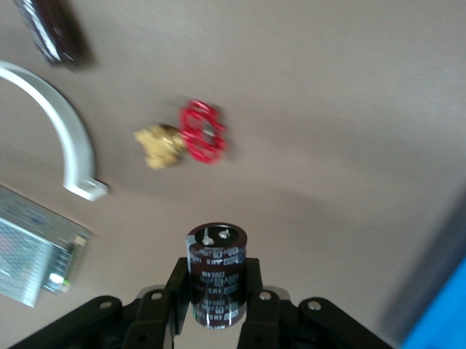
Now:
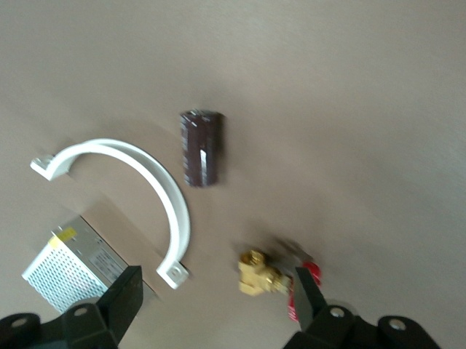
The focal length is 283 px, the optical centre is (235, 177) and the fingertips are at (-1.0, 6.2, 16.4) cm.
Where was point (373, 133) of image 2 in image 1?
out of view
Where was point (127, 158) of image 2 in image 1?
out of view
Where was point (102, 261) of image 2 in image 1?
[14, 208]
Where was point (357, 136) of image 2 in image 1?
out of view
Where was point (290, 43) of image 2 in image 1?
out of view
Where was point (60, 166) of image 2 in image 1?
out of view
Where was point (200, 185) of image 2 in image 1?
[65, 63]
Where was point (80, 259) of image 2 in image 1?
out of view
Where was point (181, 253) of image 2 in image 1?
[90, 165]
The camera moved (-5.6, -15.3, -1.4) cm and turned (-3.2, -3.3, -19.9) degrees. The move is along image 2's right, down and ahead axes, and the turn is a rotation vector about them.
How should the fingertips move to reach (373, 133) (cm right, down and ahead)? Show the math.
In image 1: out of view, so can't triangulate
Estimated depth: about 21.2 cm
Right of the camera: about 10.5 cm
Down from the camera: about -3.3 cm
From the fingertips = (right, down, depth) - fingertips = (10.5, -3.3, 21.2) - (-1.0, 6.2, 16.4) = (11.5, -9.5, 4.8) cm
Would the fingertips close on that exact spot? no
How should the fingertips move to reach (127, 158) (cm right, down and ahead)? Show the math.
In image 1: out of view, so can't triangulate
Estimated depth: about 25.4 cm
Right of the camera = (x - centre x) * depth / focal length = (127 - 235) * 25.4 / 283 = -9.7 cm
Down from the camera = (y - centre y) * depth / focal length = (158 - 177) * 25.4 / 283 = -1.7 cm
From the fingertips = (right, down, depth) - fingertips = (-9.7, -1.7, 25.4) - (-1.0, 6.2, 16.4) = (-8.7, -7.9, 9.0) cm
Would the fingertips close on that exact spot? no
